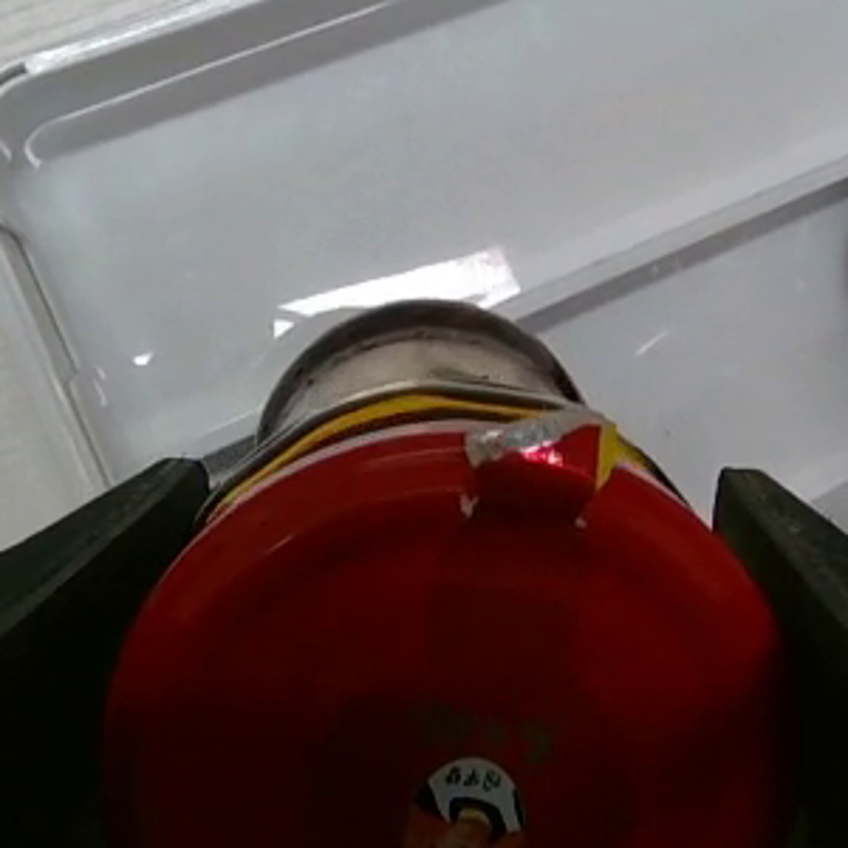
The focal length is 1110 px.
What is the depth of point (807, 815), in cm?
10.3
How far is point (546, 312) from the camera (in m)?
0.273
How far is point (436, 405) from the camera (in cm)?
13.1
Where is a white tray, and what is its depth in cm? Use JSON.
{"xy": [597, 103], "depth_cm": 27.6}
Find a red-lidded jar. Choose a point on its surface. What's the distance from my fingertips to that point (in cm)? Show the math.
Where the fingertips would meet: pixel (459, 492), depth ~ 14.9 cm
Red-lidded jar: pixel (448, 710), depth ~ 10.6 cm
Forward = object depth - fingertip depth = 10.6 - 14.9 = -4.3 cm
Right of the fingertips ~ 0.0 cm
Down from the fingertips ~ 1.6 cm
Straight-line distance = sqrt(forward**2 + right**2 + down**2) = sqrt((-4.3)**2 + 0.0**2 + 1.6**2) = 4.6 cm
